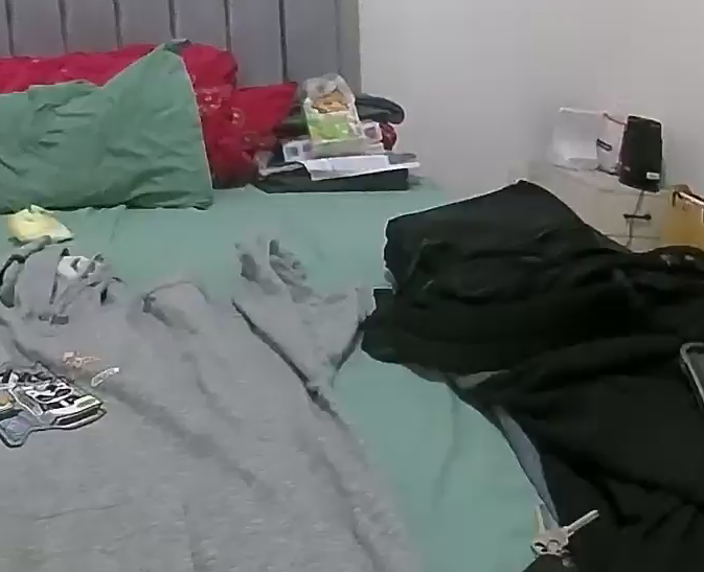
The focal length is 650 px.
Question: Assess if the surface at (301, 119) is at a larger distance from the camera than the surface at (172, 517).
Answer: Yes.

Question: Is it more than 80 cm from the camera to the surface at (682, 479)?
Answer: No.

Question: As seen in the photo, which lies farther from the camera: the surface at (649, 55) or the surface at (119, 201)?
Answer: The surface at (649, 55).

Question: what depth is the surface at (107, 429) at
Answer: About 50.2 cm.

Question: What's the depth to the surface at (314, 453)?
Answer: About 50.0 cm.

